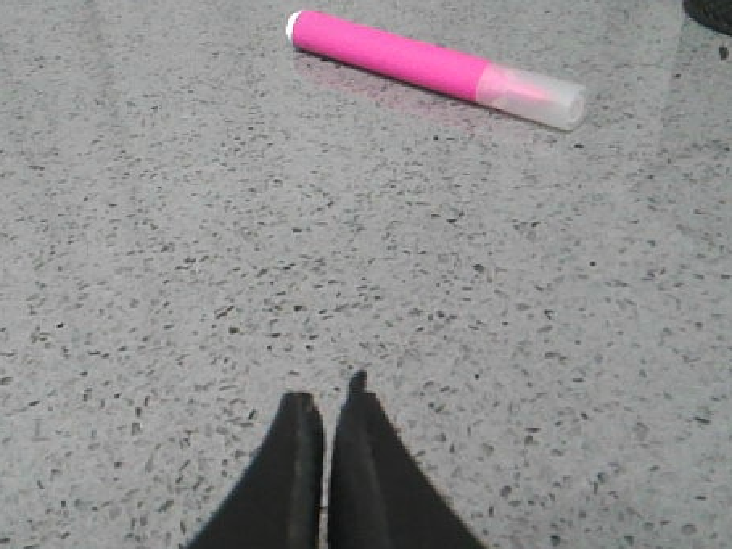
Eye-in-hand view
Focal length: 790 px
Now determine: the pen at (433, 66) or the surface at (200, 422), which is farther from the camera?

the pen at (433, 66)

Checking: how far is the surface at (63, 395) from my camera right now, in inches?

7.2 in

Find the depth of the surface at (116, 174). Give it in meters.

0.260 m

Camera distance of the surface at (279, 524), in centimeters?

8.0 cm

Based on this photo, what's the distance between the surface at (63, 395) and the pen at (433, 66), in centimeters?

17.5 cm

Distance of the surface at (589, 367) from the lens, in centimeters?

18.5 cm

